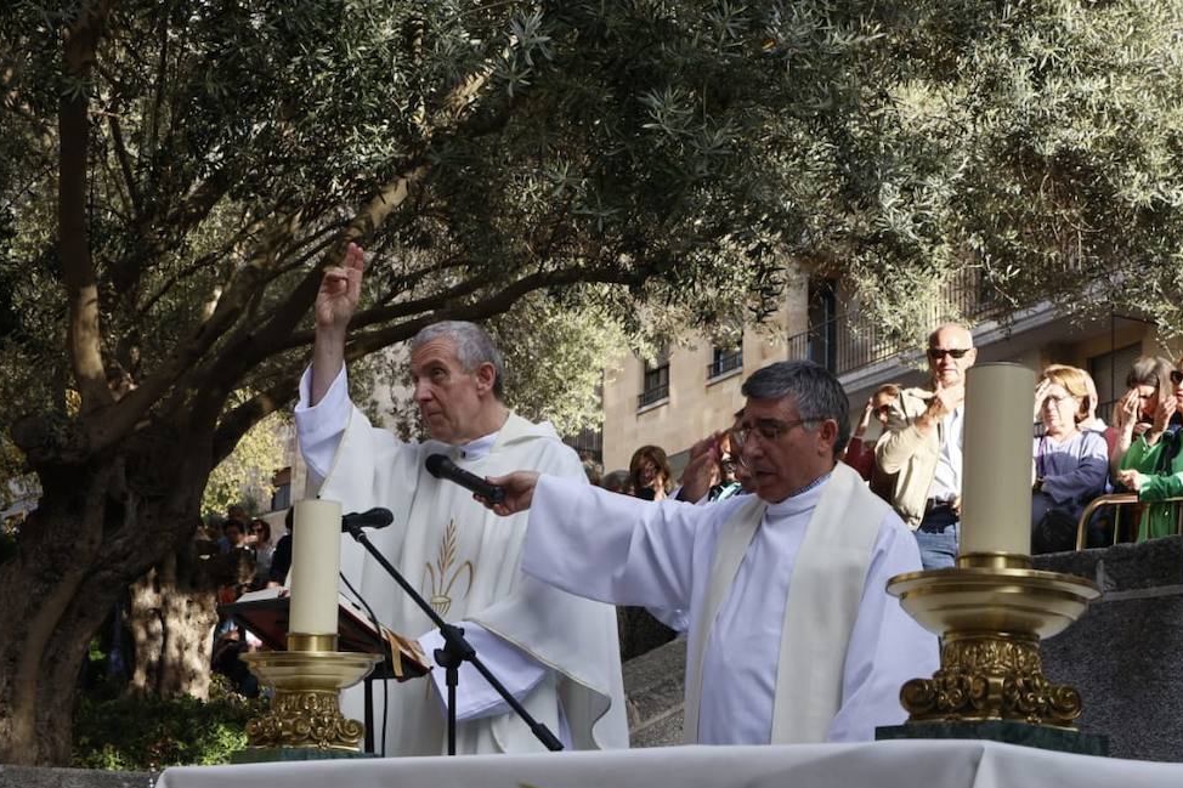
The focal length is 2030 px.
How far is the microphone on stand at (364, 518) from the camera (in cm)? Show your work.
Edge pixels: (341, 524), (393, 515)
True size ≈ 11.8 cm
Size in the image = √((393 - 341)² + (524 - 515)²) = 53 px
Depth = focal length × true size / size in the image = 2030 × 11.8 / 53 = 452.0 cm
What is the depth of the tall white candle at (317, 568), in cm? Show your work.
Edge pixels: (317, 499), (311, 636)
True size ≈ 27.4 cm
Size in the image = √((317 - 311)² + (636 - 499)²) = 137 px
Depth = focal length × true size / size in the image = 2030 × 27.4 / 137 = 406.0 cm
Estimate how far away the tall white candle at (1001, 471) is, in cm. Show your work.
Edge pixels: (1001, 362), (995, 553)
True size ≈ 26.6 cm
Size in the image = √((1001 - 995)² + (553 - 362)²) = 191 px
Depth = focal length × true size / size in the image = 2030 × 26.6 / 191 = 282.7 cm
